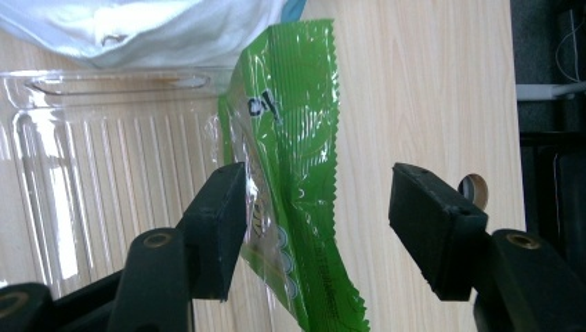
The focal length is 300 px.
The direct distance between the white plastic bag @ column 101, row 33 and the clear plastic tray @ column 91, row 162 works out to 10 cm.
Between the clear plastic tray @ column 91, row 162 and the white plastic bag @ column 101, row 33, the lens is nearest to the white plastic bag.
